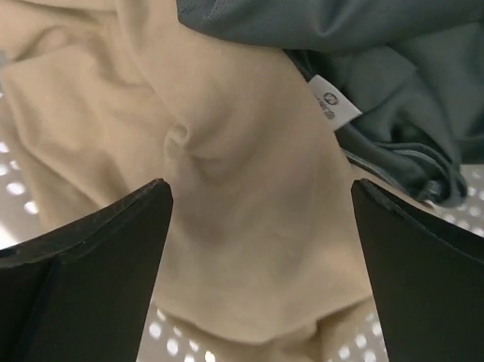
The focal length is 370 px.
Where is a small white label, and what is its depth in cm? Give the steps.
Position in the image: (341, 111)
Edge pixels: (319, 75), (348, 122)
Size in pixels = sqrt((348 - 319)^2 + (122 - 75)^2) = 55 px
Real size: about 2.3 cm
Depth = focal length * real size / size in pixels = 370 * 2.3 / 55 = 15.5 cm
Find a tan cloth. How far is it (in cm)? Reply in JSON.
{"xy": [124, 99], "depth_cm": 15.9}
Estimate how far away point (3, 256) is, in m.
0.071
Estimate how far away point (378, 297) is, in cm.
11.7
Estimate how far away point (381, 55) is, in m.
0.148
